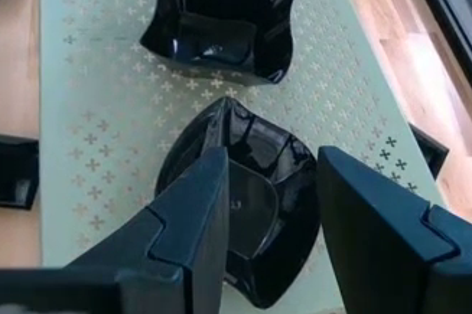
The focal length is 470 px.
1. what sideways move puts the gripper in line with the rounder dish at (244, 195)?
Left by 0.3 in
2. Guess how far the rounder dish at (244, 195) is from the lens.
9.5 in
